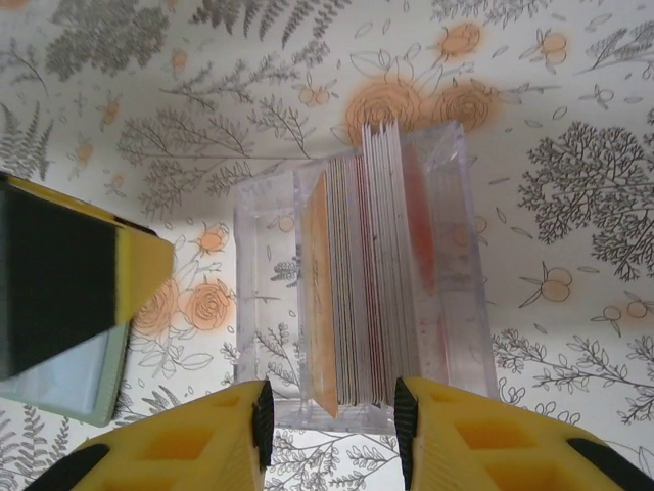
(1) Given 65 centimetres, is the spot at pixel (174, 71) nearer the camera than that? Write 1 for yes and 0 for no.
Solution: 1
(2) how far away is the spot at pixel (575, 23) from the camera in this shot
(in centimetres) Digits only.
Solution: 19
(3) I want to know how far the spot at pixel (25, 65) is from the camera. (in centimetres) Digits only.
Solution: 33
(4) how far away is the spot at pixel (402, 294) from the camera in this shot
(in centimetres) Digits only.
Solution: 12
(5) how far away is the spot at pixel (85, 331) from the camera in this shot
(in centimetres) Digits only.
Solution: 13
